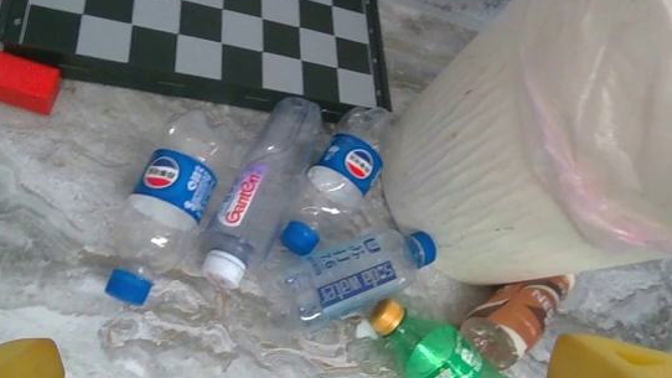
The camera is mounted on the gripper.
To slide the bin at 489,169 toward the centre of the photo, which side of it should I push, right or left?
right

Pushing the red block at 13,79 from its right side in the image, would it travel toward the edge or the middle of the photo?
the edge

